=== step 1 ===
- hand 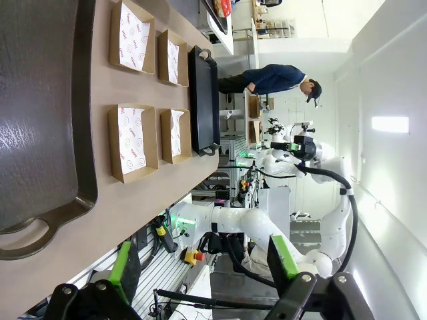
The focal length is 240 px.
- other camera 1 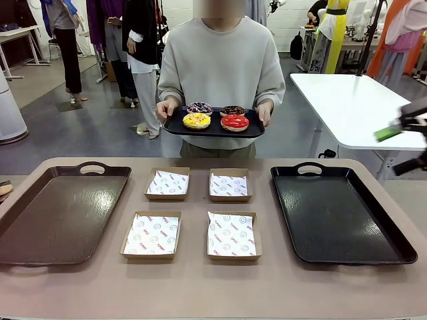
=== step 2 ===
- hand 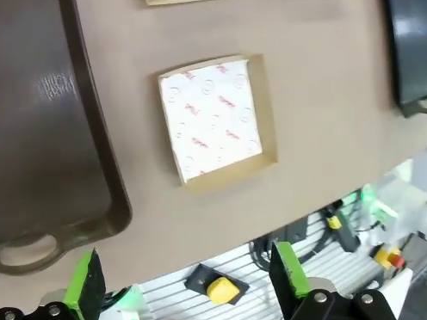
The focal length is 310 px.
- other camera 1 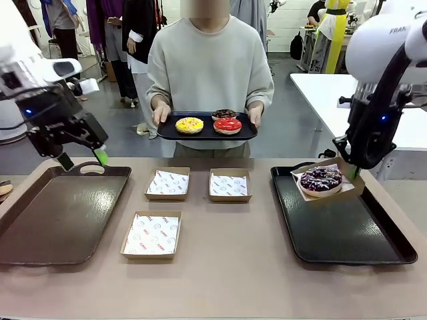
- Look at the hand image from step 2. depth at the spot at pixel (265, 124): 396 millimeters.
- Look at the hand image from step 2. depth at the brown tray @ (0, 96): 273 millimeters.
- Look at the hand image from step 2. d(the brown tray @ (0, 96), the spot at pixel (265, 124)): 318 millimeters.
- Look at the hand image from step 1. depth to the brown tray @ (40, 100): 264 millimeters.
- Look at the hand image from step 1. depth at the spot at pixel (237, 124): 2900 millimeters.
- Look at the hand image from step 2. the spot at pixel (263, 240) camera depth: 650 millimeters.
